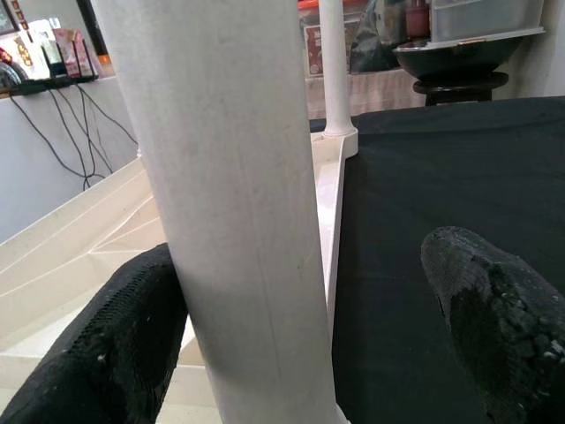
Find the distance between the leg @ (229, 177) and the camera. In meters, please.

About 0.068 m.

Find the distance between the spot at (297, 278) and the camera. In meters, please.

About 0.079 m.

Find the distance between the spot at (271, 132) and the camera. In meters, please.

About 0.066 m.

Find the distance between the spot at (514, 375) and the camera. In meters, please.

About 0.063 m.

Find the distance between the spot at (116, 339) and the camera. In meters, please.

About 0.062 m.

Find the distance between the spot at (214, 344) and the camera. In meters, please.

About 0.085 m.

